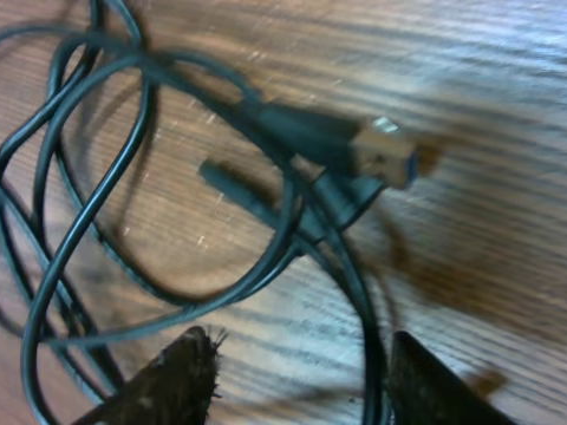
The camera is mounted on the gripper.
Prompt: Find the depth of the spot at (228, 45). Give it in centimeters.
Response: 12.5

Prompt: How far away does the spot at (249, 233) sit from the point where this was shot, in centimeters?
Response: 13.4

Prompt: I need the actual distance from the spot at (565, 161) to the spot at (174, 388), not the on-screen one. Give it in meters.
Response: 0.102

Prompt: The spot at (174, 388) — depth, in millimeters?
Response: 67

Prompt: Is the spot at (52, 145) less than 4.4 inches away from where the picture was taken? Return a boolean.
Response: False

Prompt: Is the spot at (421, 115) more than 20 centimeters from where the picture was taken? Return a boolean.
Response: False

